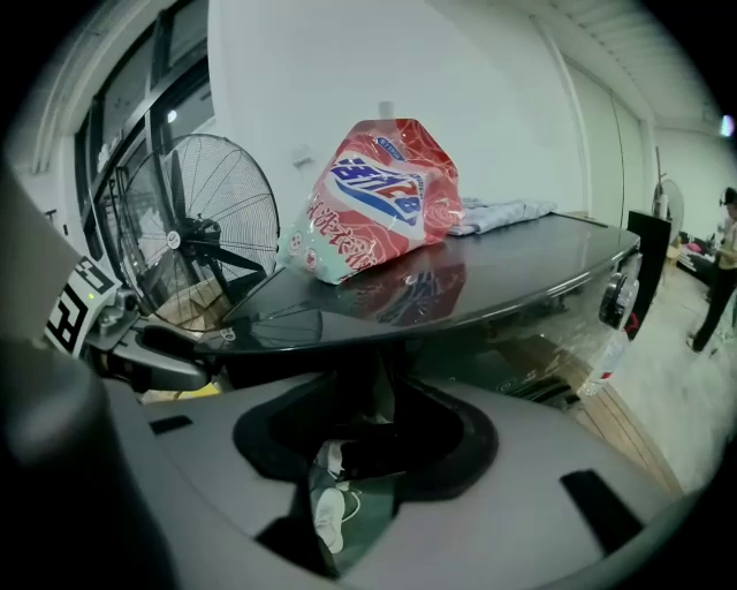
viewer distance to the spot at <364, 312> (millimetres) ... 118
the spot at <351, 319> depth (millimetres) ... 115
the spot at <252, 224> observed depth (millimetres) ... 537
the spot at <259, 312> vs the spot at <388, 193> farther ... spot at <388, 193>
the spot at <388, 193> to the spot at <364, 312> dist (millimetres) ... 141
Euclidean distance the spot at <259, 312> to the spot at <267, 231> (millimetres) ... 529
